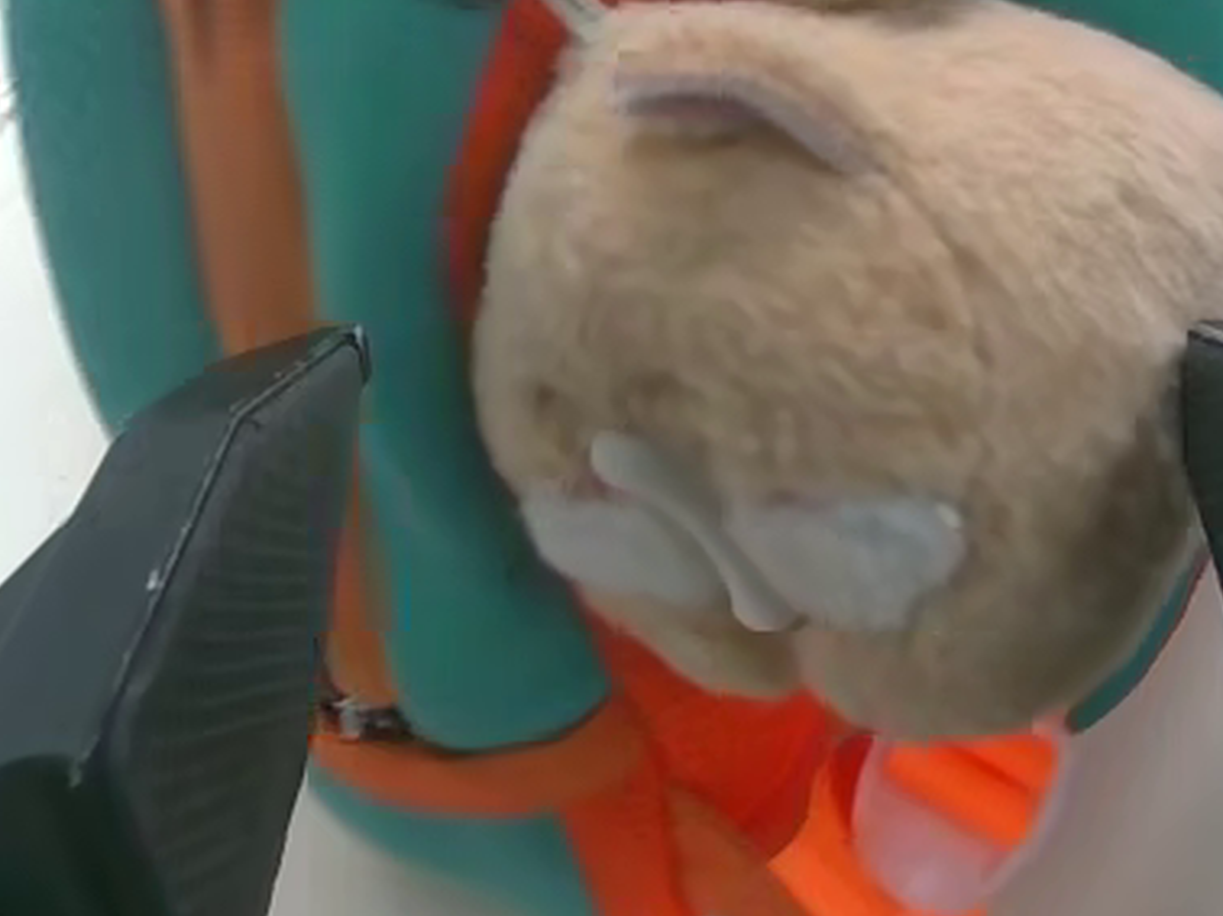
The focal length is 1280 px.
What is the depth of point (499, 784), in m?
0.164
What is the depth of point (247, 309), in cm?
12.8
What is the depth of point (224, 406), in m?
0.081
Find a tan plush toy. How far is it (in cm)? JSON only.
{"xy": [859, 250], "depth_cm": 9.4}
